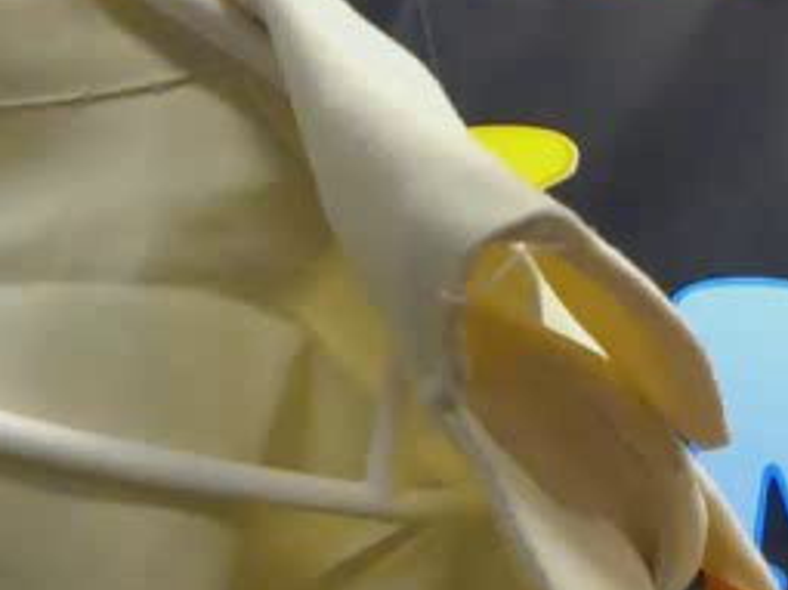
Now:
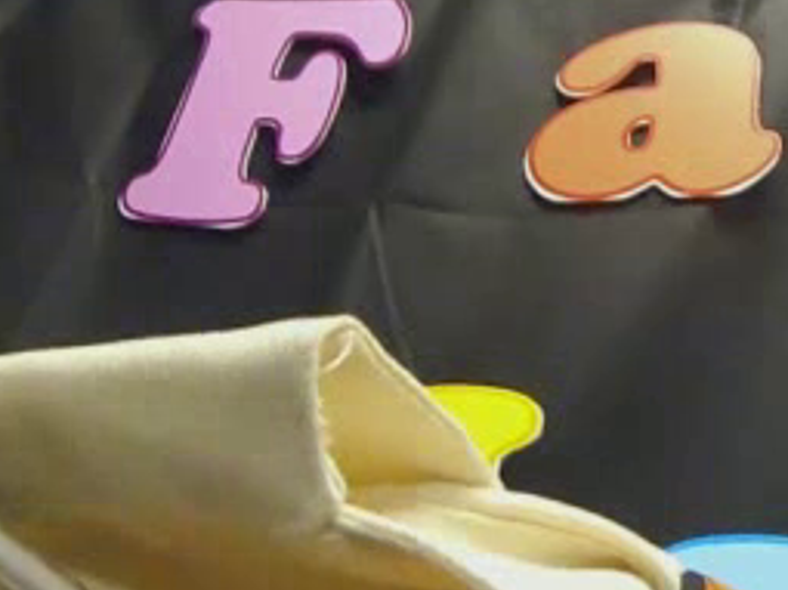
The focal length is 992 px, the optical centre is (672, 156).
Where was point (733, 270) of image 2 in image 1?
[753, 32]
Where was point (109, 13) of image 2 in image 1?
out of view
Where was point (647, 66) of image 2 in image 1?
out of view
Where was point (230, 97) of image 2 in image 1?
out of view
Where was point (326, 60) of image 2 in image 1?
out of view
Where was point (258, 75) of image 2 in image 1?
out of view
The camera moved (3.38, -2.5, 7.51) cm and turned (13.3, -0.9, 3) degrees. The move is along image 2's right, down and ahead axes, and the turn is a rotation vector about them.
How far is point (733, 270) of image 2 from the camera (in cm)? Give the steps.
Match in image 1: (753, 32)
Lens distortion: too large to triangulate
Estimated depth ≈ 78.2 cm
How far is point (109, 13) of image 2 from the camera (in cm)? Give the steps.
Match in image 1: out of view, so can't triangulate
Estimated depth ≈ 102.3 cm
